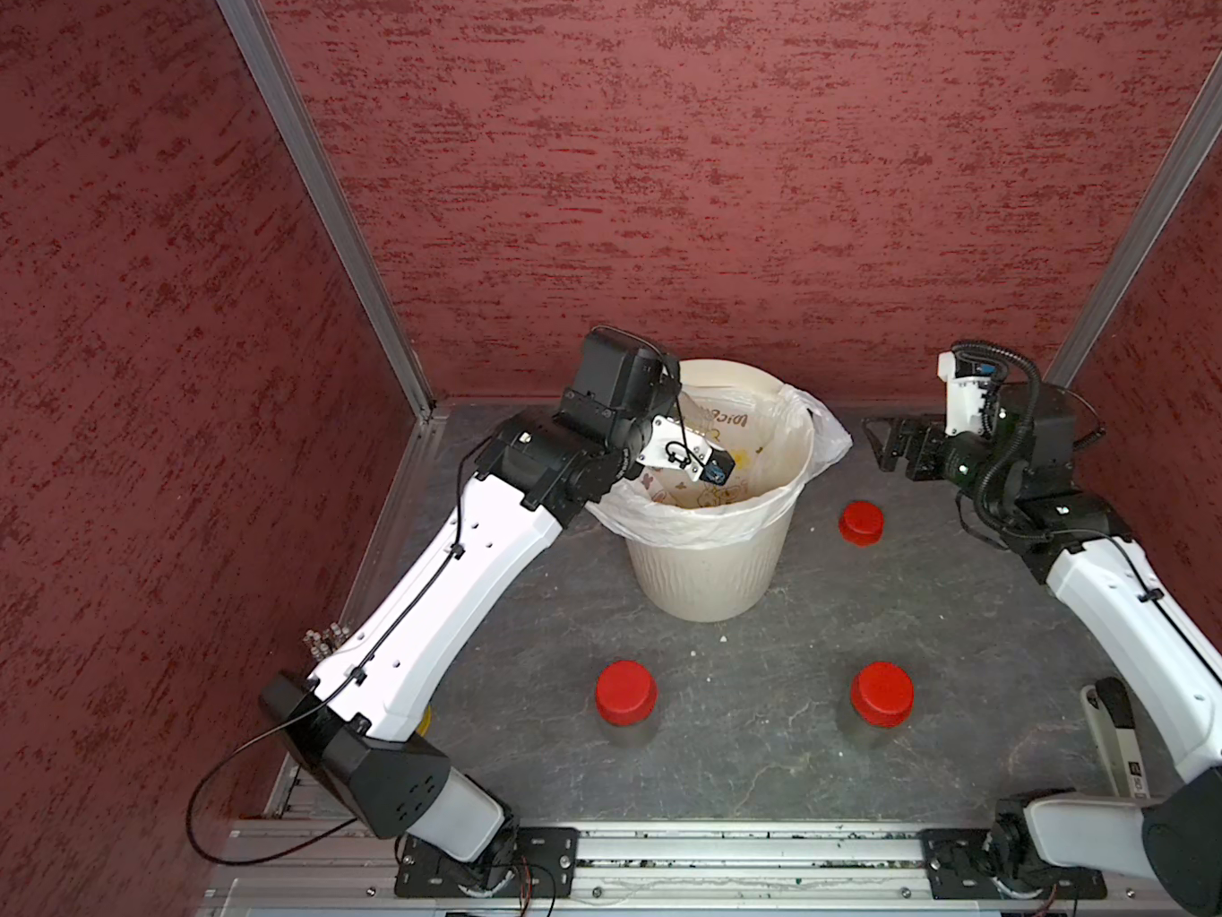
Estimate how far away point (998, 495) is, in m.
0.599
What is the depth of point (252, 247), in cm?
79.9
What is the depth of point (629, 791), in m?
0.810
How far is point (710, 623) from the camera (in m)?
0.951
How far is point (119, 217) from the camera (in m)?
0.623
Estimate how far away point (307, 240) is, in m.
0.923
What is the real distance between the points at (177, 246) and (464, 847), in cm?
68.5
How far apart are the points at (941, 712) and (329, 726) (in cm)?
73.1
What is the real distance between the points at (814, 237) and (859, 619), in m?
0.582
